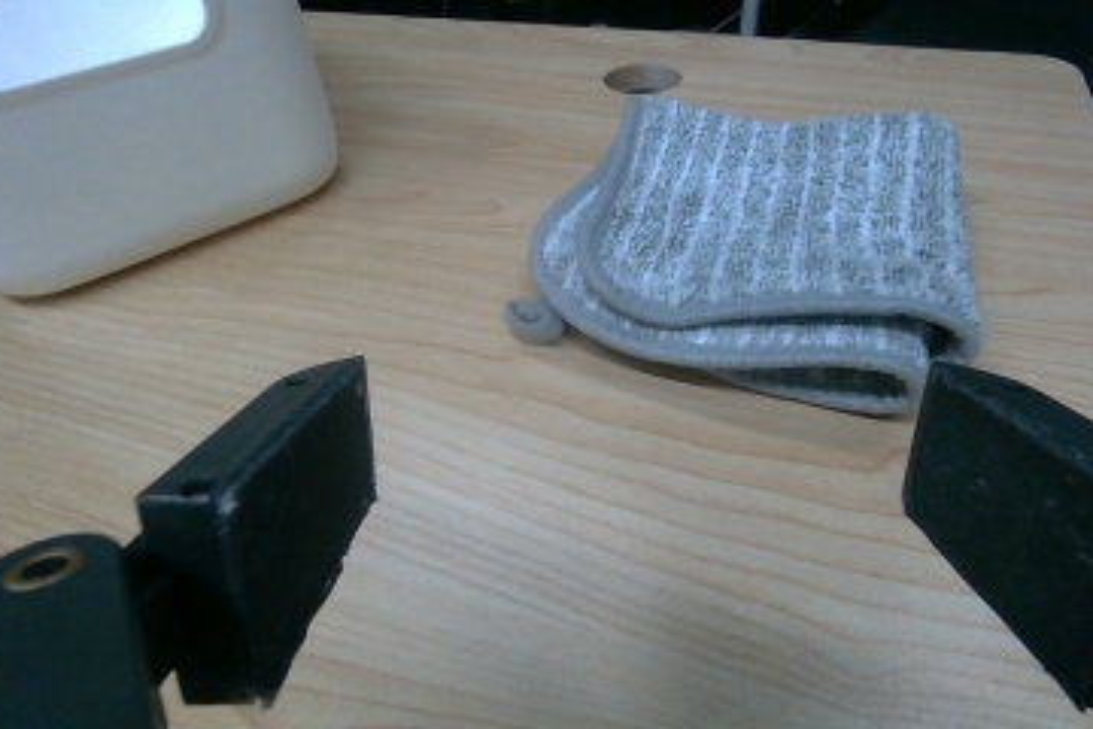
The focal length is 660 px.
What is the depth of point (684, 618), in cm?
17.1
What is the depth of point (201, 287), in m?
0.29
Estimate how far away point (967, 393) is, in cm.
8.2
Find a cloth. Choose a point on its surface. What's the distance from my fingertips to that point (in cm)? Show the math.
Where the fingertips would meet: pixel (625, 402), depth ≈ 11.2 cm
Cloth: pixel (781, 244), depth ≈ 24.2 cm
Forward = object depth - fingertip depth = 24.2 - 11.2 = 13.0 cm
Right of the fingertips ≈ 6.8 cm
Down from the fingertips ≈ -5.0 cm
Total distance = √(forward² + right² + down²) = √(13.0² + 6.8² + (-5.0)²) = 15.5 cm
